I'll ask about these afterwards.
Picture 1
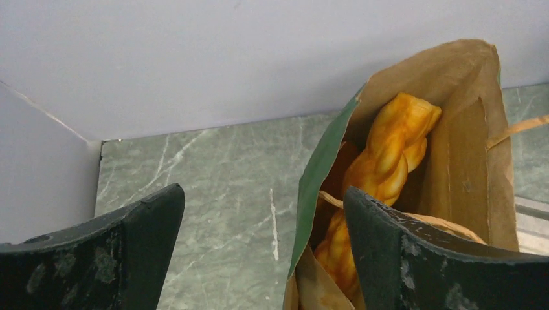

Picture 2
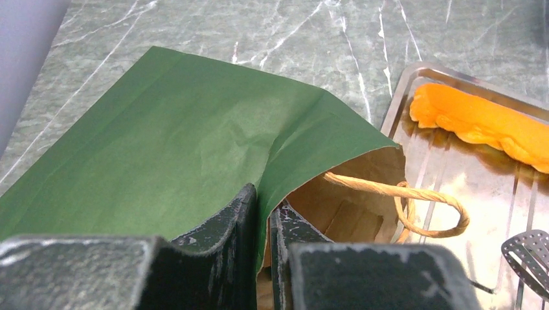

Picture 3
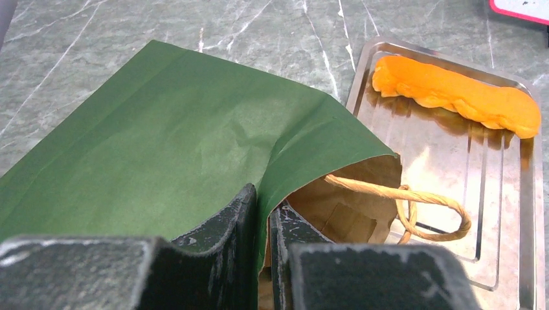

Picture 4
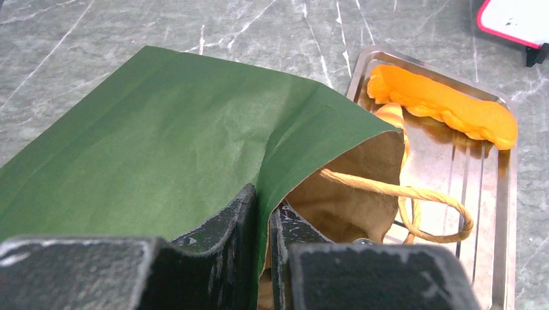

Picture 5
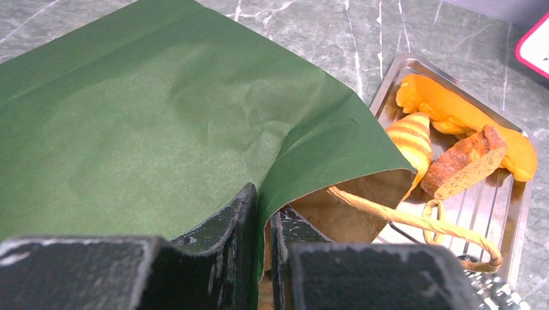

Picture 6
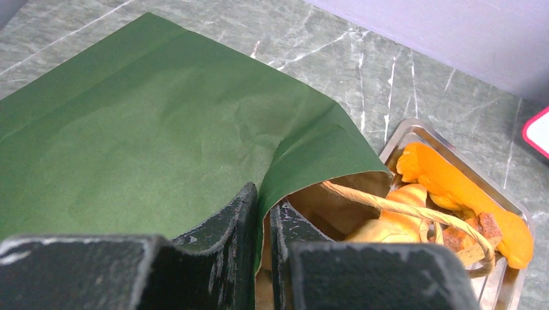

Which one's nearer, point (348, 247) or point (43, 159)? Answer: point (348, 247)
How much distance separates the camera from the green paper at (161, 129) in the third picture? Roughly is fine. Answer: 27 cm
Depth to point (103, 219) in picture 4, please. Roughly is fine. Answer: 24 cm
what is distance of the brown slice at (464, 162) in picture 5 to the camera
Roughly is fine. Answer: 31 cm
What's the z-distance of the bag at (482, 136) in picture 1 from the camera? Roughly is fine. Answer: 17 cm
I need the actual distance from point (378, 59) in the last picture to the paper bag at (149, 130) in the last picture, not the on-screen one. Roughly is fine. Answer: 37 cm
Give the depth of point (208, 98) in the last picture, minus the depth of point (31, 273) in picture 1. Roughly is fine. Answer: 24 cm
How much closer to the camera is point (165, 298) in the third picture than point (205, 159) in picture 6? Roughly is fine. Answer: 25 cm
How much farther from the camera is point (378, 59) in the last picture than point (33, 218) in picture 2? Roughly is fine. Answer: 24 cm
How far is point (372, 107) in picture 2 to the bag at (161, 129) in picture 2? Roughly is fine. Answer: 27 cm
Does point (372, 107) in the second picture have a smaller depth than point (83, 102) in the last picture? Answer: no
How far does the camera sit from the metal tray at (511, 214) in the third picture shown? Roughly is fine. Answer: 34 cm
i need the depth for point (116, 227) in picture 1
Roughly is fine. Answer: 9 cm
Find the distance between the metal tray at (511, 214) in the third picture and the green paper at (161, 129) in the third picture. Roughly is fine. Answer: 42 cm
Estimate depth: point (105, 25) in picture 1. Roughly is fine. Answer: 29 cm
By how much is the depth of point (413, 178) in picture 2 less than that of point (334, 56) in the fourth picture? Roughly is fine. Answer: 9 cm
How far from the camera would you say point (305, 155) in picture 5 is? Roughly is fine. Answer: 14 cm
